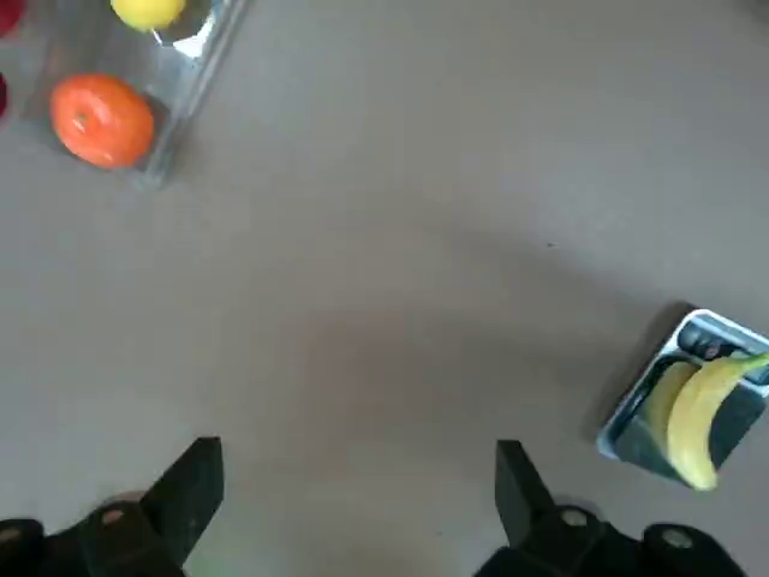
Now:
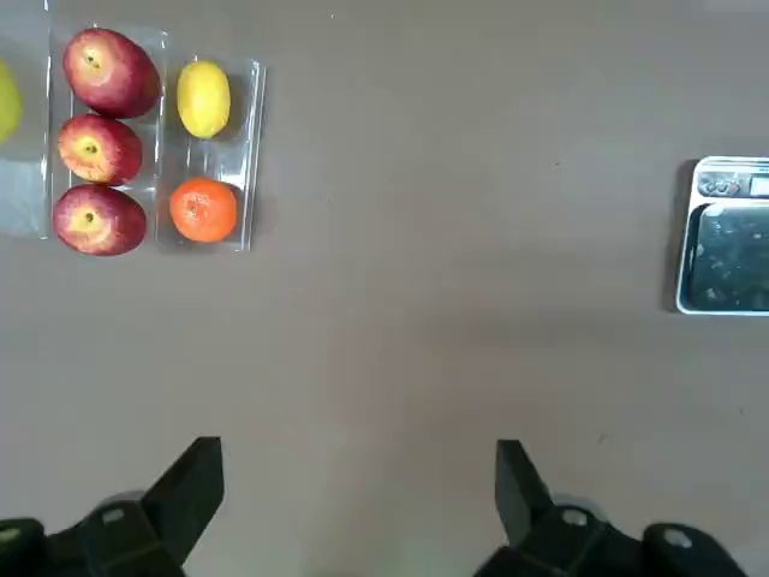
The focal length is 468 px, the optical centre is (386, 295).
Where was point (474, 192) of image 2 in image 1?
[446, 236]
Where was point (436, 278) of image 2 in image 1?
[364, 311]
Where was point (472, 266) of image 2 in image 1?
[410, 315]
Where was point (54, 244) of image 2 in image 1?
out of view
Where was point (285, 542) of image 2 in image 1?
hidden
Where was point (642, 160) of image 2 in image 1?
[638, 281]
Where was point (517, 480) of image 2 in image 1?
on the gripper
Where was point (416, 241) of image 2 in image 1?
[359, 261]
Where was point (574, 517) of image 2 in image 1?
on the gripper
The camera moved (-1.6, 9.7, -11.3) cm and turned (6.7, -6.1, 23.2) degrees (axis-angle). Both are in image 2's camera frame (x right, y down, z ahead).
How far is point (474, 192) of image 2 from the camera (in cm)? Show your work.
Match in image 1: (446, 236)
Lens distortion: small
Without the rotation = (446, 236) rotated by (-6.7, 6.1, -23.2) degrees = (478, 260)
Shift in y = 260 - 192 = 68 px
Pixels from centre = 260 - 295 = -35 px
Depth = (focal length × move down - pixels from centre × move ahead) / shift = (468 × 9.7 - (-35) × (-11.3)) / 68 = (4539.6 - 395.5) / 68 = 4144.1 / 68 = 60.9 cm
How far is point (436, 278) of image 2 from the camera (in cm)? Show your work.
Match in image 1: (364, 311)
Lens distortion: small
Without the rotation = (364, 311) rotated by (-6.7, 6.1, -23.2) degrees = (432, 362)
Shift in y = 362 - 278 = 84 px
Pixels from centre = 362 - 295 = 67 px
Depth = (focal length × move down - pixels from centre × move ahead) / shift = (468 × 9.7 - 67 × (-11.3)) / 84 = (4539.6 - (-757.1)) / 84 = 5296.7 / 84 = 63.1 cm
